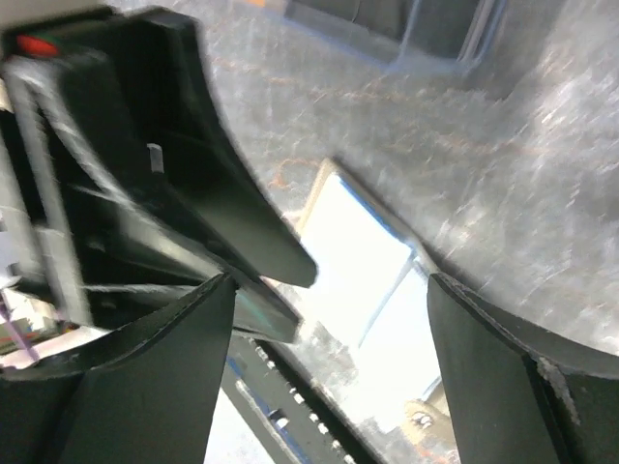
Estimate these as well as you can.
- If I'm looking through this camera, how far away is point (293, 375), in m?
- Close to 0.373 m.
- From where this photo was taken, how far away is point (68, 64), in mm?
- Close to 110 mm.
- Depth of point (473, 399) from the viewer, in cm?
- That's 9.9 cm.
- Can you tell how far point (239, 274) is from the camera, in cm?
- I'd say 15.4 cm.
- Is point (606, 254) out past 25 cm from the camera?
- Nope.
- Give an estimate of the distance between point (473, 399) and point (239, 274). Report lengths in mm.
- They're about 89 mm apart.
